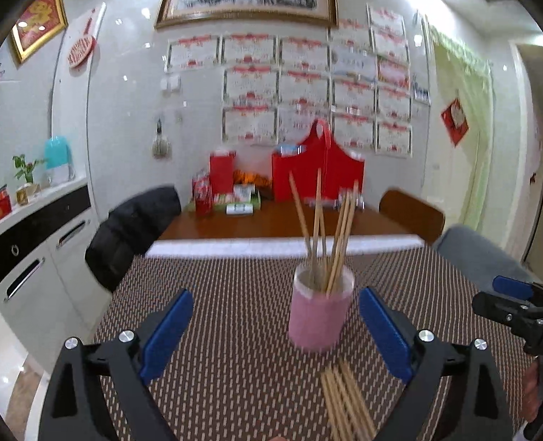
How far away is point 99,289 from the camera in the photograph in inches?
39.43

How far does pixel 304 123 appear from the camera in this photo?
1024mm

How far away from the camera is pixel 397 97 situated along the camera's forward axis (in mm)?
994

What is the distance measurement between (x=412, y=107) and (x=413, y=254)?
103.8 cm

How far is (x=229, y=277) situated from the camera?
44.7 cm

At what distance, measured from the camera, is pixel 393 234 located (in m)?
0.652

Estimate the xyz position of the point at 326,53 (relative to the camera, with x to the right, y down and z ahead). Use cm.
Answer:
(27.8, -87.9, 88.2)

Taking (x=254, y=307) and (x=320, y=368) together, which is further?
(x=254, y=307)

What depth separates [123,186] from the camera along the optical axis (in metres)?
1.027

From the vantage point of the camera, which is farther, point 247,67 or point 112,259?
point 247,67

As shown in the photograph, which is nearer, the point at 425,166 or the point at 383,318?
the point at 383,318

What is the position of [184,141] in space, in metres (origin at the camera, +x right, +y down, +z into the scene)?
(-0.435, -0.399, 0.993)

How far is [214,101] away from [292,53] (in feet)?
1.541

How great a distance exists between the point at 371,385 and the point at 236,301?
27.0 cm

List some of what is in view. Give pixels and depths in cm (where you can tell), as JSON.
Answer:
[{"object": "dotted brown mat", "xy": [220, 348], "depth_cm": 28.1}, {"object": "red bag", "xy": [302, 175], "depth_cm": 92.1}, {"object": "pink cup", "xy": [321, 310], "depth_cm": 24.9}, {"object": "black jacket", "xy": [134, 230], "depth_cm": 59.7}, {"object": "brown chair", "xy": [411, 214], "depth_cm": 85.9}, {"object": "white counter", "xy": [33, 241]}]

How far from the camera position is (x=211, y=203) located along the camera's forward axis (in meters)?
0.796

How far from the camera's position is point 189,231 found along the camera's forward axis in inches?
25.88

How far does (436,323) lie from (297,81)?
43.72 inches
